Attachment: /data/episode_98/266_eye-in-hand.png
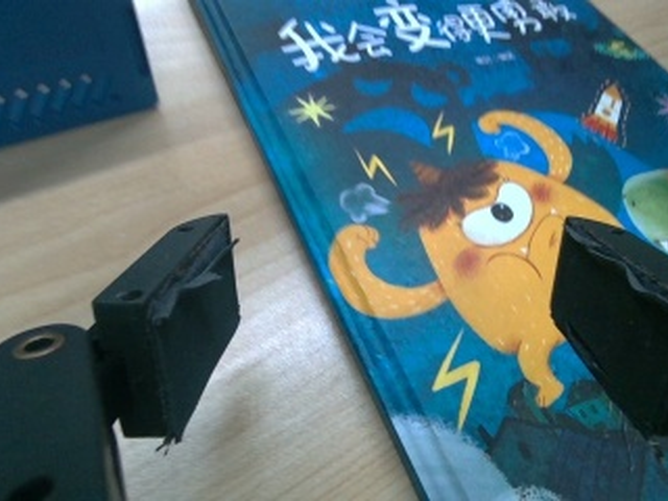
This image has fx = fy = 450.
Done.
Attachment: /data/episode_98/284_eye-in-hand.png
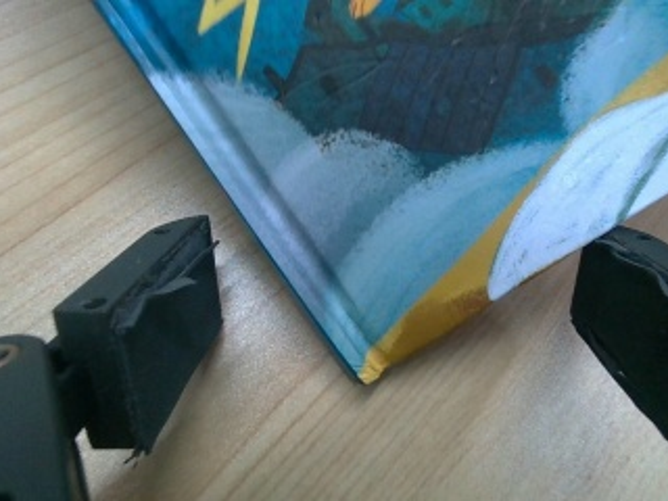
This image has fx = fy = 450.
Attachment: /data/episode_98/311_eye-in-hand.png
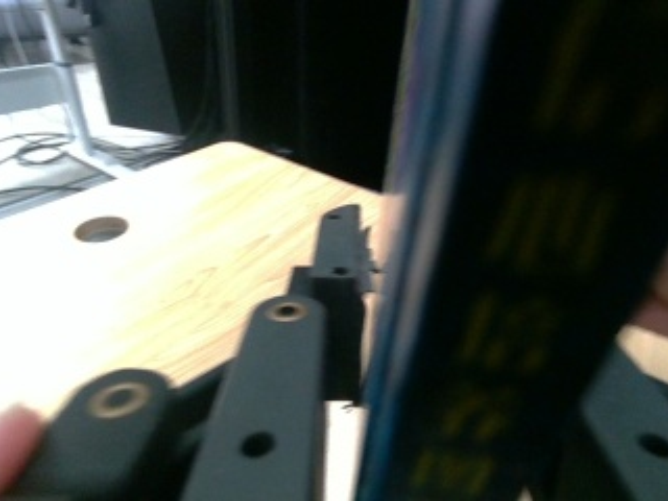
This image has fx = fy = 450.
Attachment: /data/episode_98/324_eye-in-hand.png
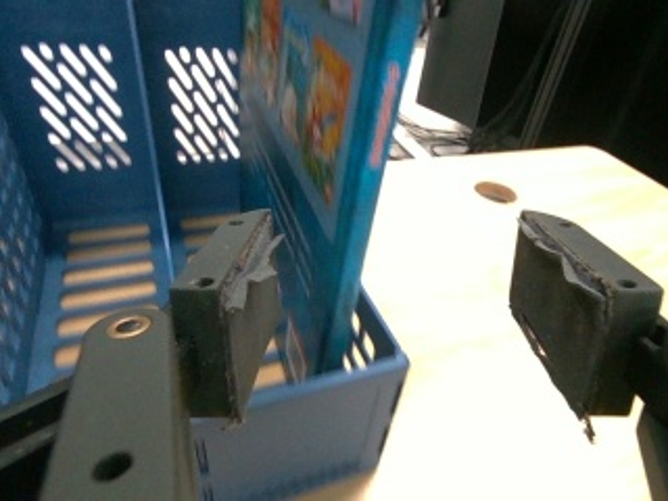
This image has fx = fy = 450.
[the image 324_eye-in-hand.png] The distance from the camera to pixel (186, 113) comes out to 13.8 inches.
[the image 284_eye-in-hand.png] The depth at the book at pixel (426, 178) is 3.6 inches.
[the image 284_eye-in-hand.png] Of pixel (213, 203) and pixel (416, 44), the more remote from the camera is pixel (213, 203).
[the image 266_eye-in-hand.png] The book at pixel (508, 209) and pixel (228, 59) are 5.1 inches apart.
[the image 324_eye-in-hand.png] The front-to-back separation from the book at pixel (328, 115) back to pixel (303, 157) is 1.3 inches.
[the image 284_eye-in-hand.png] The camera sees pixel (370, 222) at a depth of 3.8 inches.
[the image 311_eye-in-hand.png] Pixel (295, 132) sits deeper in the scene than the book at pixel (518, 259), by 61.5 inches.
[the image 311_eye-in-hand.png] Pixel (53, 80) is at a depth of 70.0 inches.
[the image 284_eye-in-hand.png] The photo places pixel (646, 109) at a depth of 3.1 inches.
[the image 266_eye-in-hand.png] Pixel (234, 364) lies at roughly 5.2 inches from the camera.
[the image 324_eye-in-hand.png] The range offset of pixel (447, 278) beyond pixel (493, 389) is 3.3 inches.
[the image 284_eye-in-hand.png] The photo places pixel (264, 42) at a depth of 3.8 inches.
